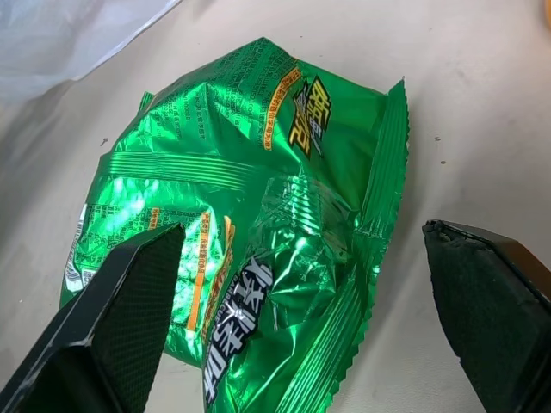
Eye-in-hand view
The surface at (x=325, y=380) closer than 5 cm to the lens? (yes/no)
=> No.
Of the two, the surface at (x=377, y=134) and the surface at (x=96, y=63), which one is farther back?
=> The surface at (x=96, y=63).
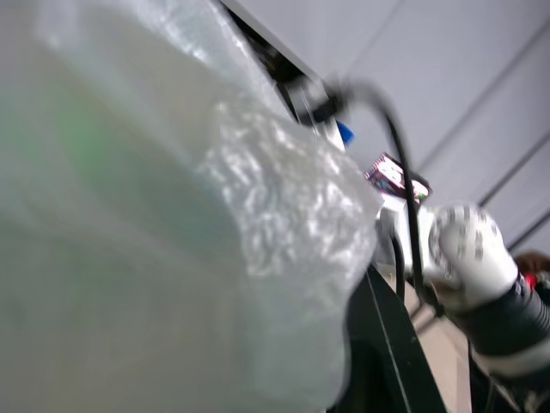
The surface at (x=472, y=279) closer than 40 cm to the lens? (yes/no)
=> Yes.
Of the two, the surface at (x=381, y=369) and the surface at (x=34, y=381), which one is farther back?
=> The surface at (x=34, y=381).
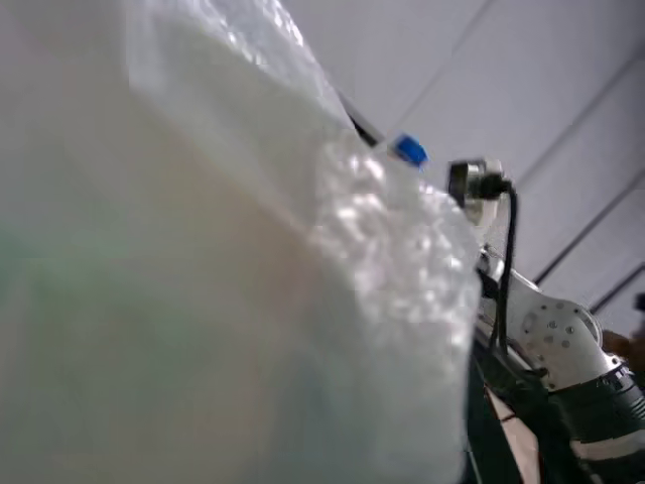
The surface at (x=292, y=381) closer than 10 cm to the lens? (yes/no)
=> No.
Of the two, the surface at (x=347, y=277) and the surface at (x=602, y=353), which one is farther back?
=> The surface at (x=602, y=353).
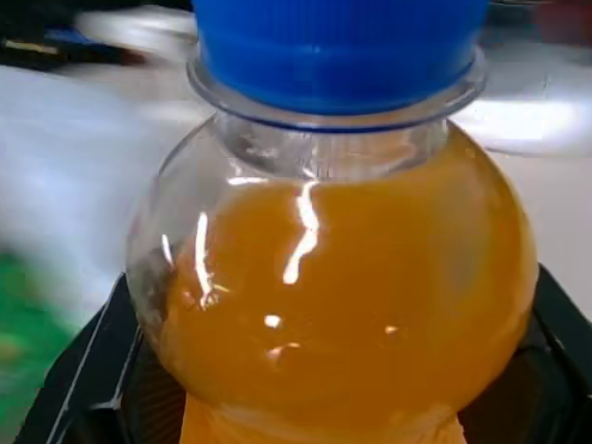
The surface at (x=147, y=360) closer than 5 cm to the lens? (yes/no)
=> No.
